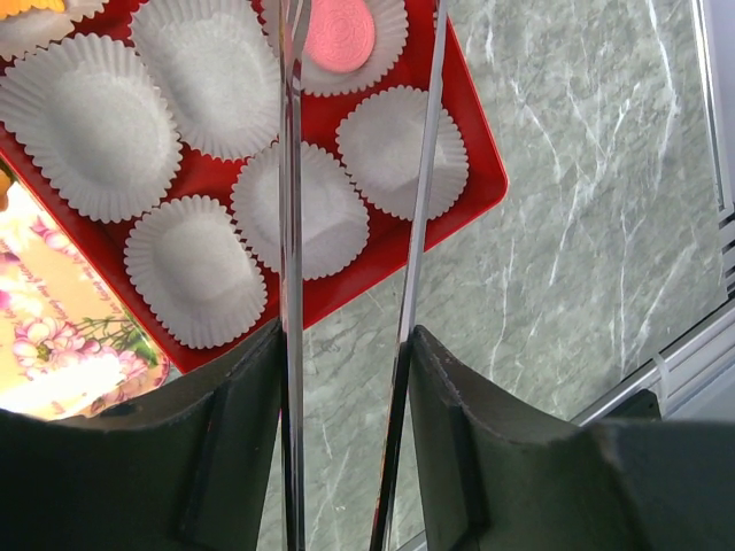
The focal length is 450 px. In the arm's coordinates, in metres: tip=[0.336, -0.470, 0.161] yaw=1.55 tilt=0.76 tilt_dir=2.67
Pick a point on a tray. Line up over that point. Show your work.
Tray: at (202, 175)
Going straight down, the gripper lands at: (280, 269)
Offset right in the image ≈ -0.038 m
Offset up in the image ≈ 0.050 m
Image right, in the arm's axes = (cos(yaw), sin(yaw)) = (cos(1.55), sin(1.55)) = (0.021, 1.000)
Image up, in the arm's axes = (-sin(yaw), cos(yaw)) = (-1.000, 0.021)
Move = offset right · image right + offset up · image up = -0.038 · (0.021, 1.000) + 0.050 · (-1.000, 0.021) = (-0.051, -0.037) m
New position = tip + move = (0.336, -0.470) + (-0.051, -0.037) = (0.285, -0.507) m
Distance to move = √((-0.051)² + (-0.037)²) = 0.063 m
Already lined up (within 0.02 m)? 0.063 ≥ 0.02, so no
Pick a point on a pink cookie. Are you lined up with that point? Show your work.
Pink cookie: at (340, 40)
Going straight down, the gripper lands at: (280, 269)
Offset right in the image ≈ 0.034 m
Offset up in the image ≈ 0.121 m
Image right, in the arm's axes = (cos(yaw), sin(yaw)) = (cos(1.55), sin(1.55)) = (0.021, 1.000)
Image up, in the arm's axes = (-sin(yaw), cos(yaw)) = (-1.000, 0.021)
Move = offset right · image right + offset up · image up = 0.034 · (0.021, 1.000) + 0.121 · (-1.000, 0.021) = (-0.120, 0.037) m
New position = tip + move = (0.336, -0.470) + (-0.120, 0.037) = (0.216, -0.433) m
Distance to move = √((-0.120)² + 0.037²) = 0.126 m
Lined up (within 0.02 m)? 0.126 ≥ 0.02, so no
